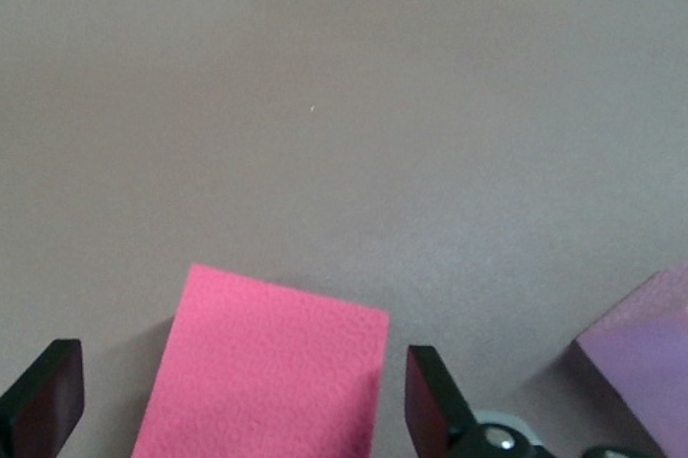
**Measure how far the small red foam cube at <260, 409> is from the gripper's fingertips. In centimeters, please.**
2.3 cm in a straight line.

